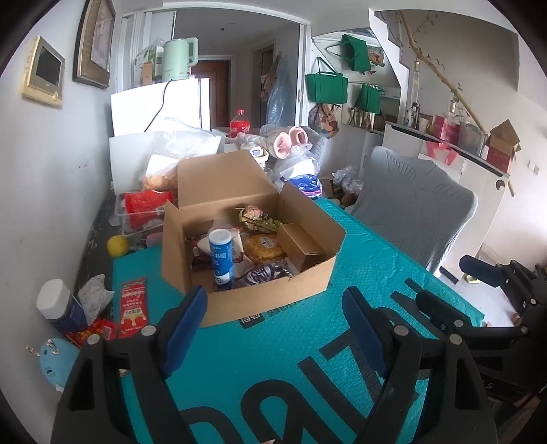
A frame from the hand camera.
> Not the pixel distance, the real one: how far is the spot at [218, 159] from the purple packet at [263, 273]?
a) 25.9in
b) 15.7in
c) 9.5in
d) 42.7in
b
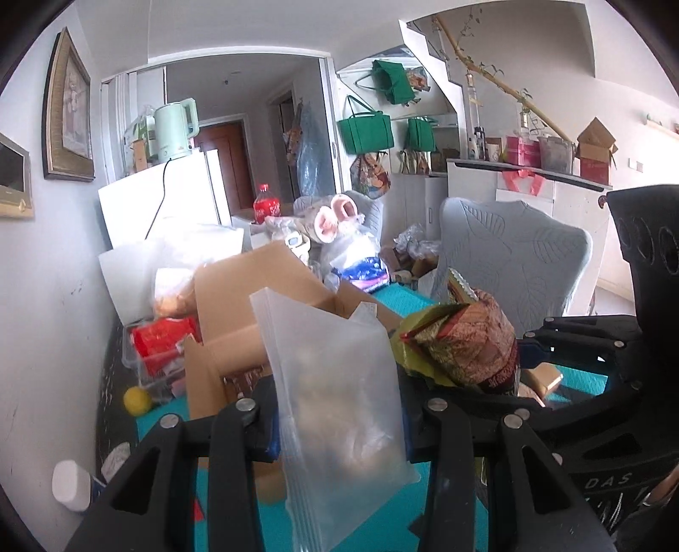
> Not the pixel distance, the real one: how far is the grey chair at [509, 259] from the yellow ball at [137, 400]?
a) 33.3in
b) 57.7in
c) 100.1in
a
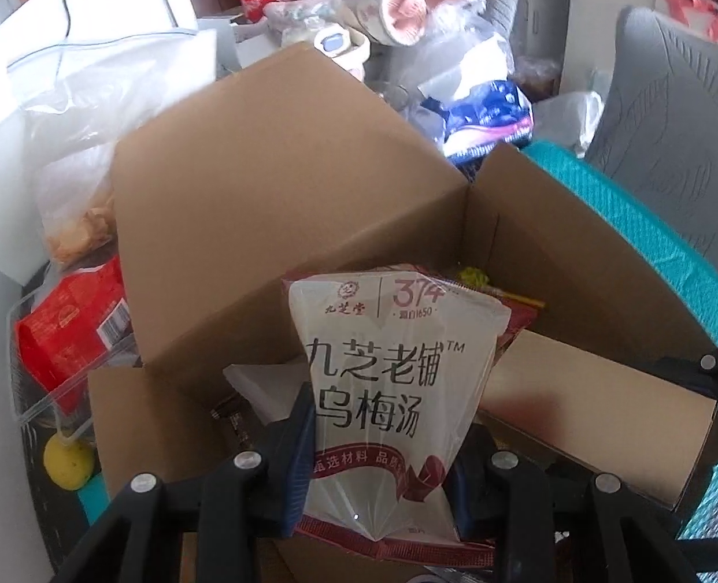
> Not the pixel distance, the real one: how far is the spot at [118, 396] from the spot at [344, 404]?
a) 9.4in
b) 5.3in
b
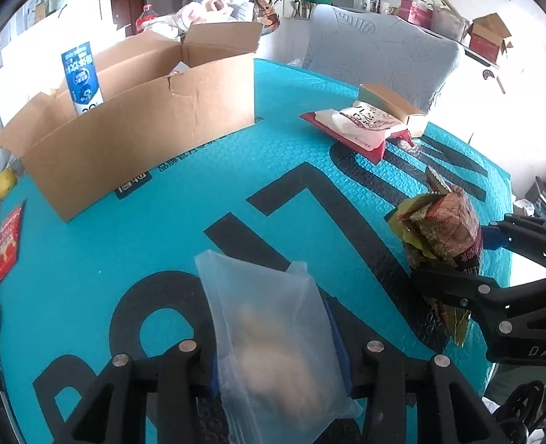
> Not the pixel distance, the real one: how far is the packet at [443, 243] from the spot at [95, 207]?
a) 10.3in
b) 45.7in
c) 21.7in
a
